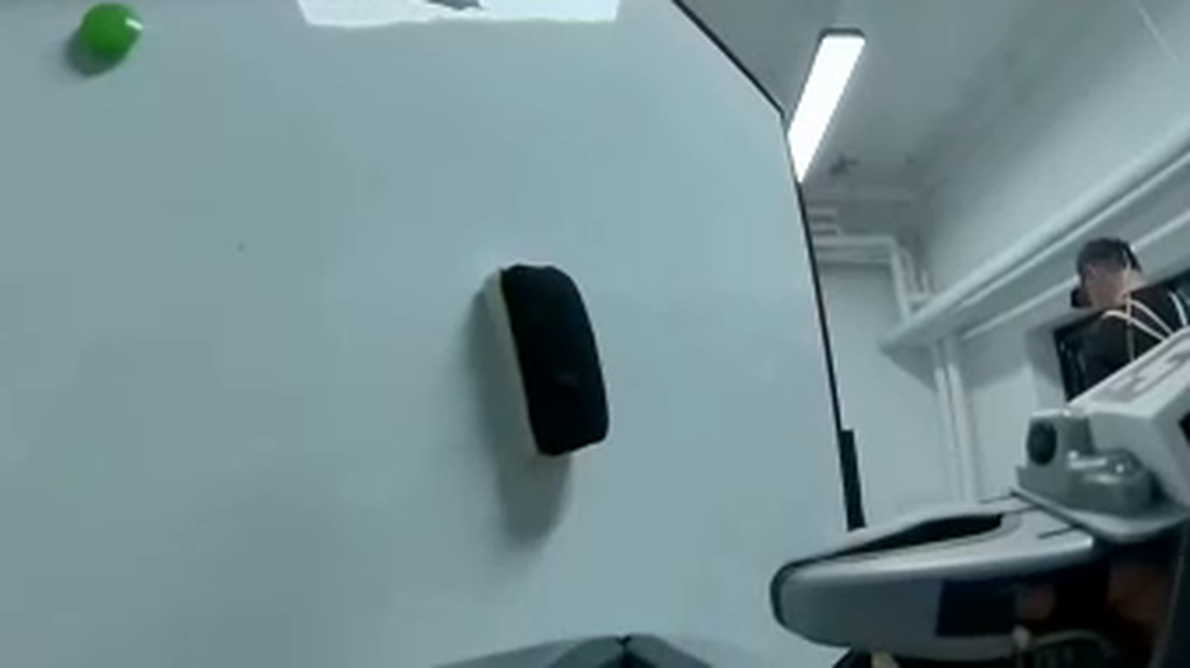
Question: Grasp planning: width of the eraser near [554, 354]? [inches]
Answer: 1.9 in.

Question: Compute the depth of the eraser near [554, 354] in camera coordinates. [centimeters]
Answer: 28.7 cm.

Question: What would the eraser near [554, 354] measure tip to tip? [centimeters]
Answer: 10.5 cm.

